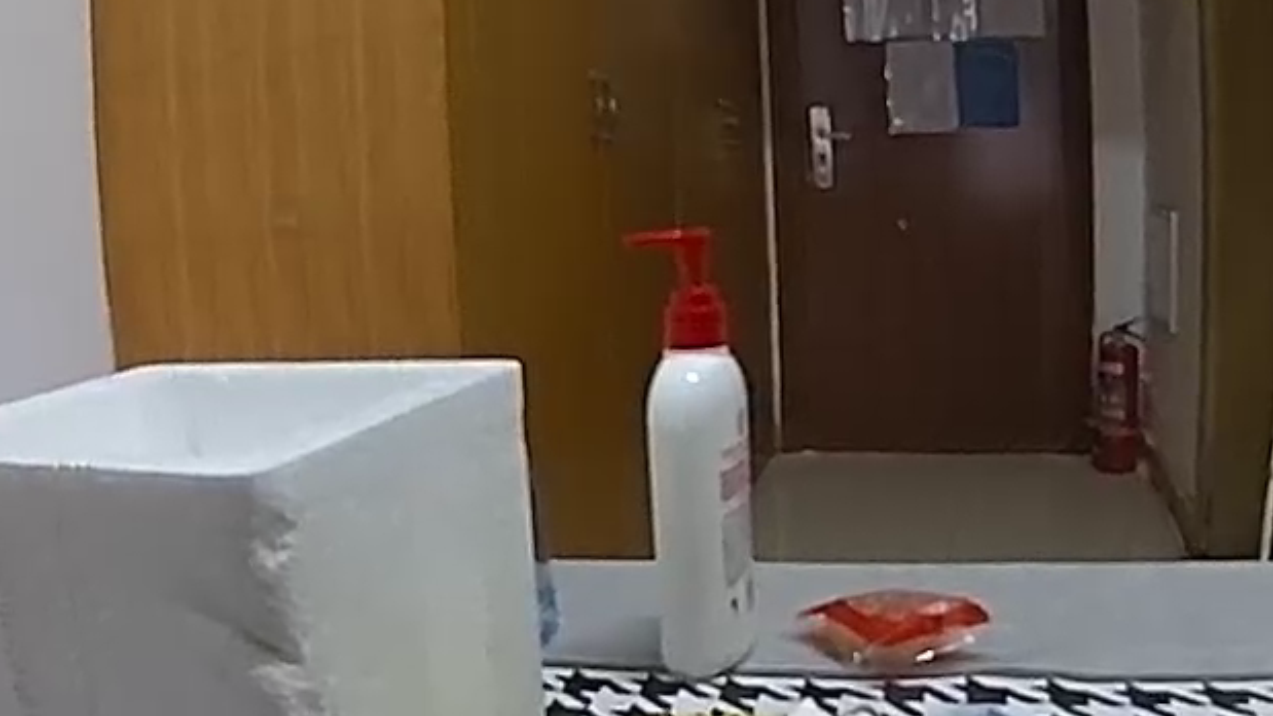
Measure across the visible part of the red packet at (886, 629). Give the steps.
Physical size ≈ 9.1 cm
Endpoints: (802, 636), (989, 621)
Apparent size = √((989 - 802)² + (636 - 621)²) = 188 px
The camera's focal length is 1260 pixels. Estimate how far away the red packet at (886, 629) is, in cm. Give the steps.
Depth = focal length · physical size / apparent size = 1260 · 9.1 / 188 = 61.0 cm
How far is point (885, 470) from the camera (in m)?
3.917
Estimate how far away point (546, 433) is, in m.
1.989
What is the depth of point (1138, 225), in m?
3.810
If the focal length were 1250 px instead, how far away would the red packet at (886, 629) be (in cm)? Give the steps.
Depth = focal length · physical size / apparent size = 1250 · 9.1 / 188 = 60.5 cm
